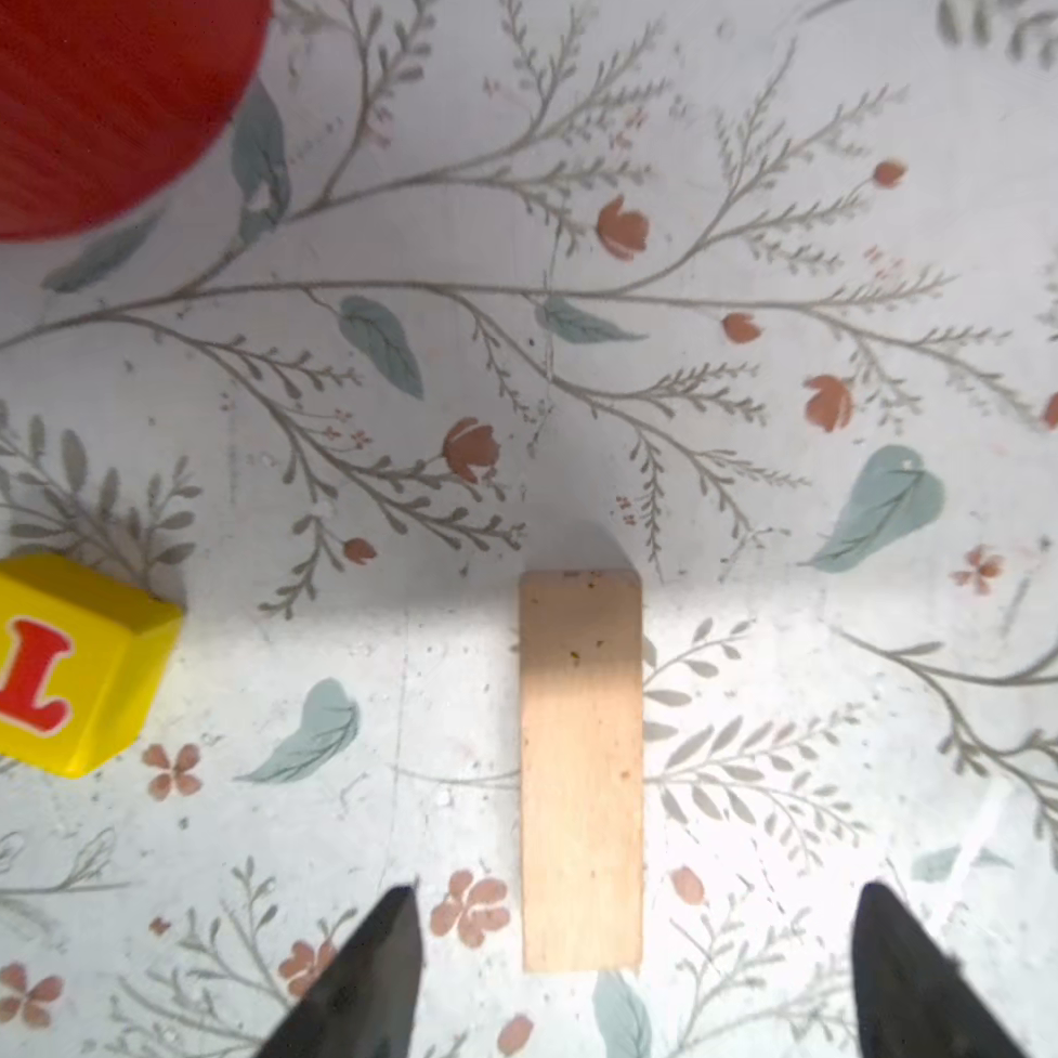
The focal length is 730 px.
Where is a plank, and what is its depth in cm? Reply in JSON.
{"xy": [579, 608], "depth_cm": 14.4}
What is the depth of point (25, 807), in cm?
15.1
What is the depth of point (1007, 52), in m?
0.16
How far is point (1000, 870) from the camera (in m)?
0.17
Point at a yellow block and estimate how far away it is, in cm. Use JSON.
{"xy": [60, 643], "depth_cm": 13.1}
